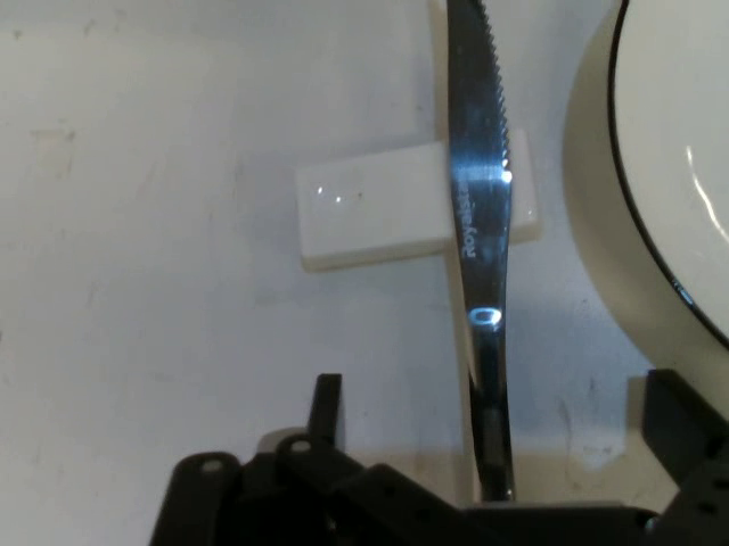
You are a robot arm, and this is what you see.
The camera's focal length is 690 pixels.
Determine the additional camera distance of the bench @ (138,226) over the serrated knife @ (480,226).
3.9 centimetres more distance.
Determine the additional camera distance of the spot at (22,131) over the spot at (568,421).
5.9 centimetres more distance.
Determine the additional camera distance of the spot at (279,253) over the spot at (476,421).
3.1 centimetres more distance.
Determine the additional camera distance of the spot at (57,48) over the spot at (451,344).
5.1 centimetres more distance.
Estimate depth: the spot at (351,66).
Roughly 24.0 centimetres.
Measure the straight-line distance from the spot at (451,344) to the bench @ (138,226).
Around 11.8 centimetres.
